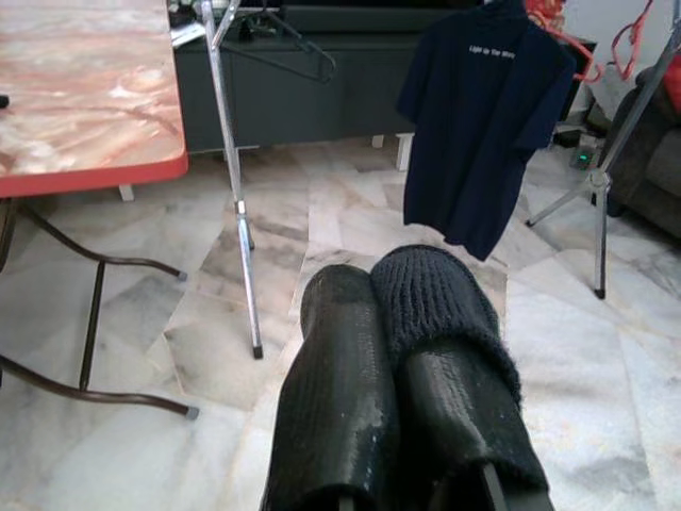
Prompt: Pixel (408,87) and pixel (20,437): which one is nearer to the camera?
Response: Pixel (20,437).

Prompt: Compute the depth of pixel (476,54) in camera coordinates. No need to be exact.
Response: Approximately 98 centimetres.

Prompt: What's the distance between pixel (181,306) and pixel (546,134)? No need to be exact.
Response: Approximately 101 centimetres.

